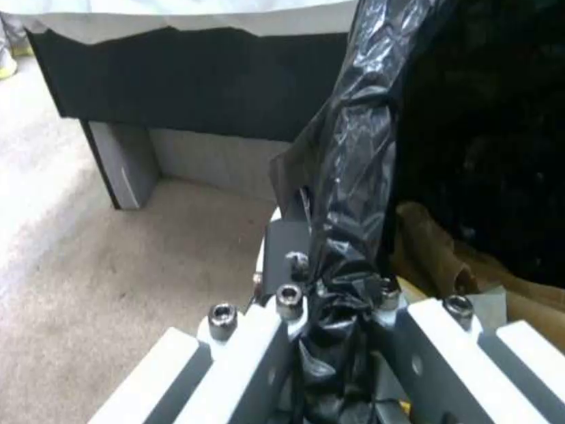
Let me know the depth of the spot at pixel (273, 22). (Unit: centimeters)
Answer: roughly 36.0 cm
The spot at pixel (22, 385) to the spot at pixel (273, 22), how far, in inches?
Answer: roughly 20.8 in
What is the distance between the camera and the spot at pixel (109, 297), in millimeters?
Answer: roughly 576 mm
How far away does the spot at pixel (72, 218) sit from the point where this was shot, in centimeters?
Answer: roughly 73.4 cm
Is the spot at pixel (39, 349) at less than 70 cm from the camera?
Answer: yes
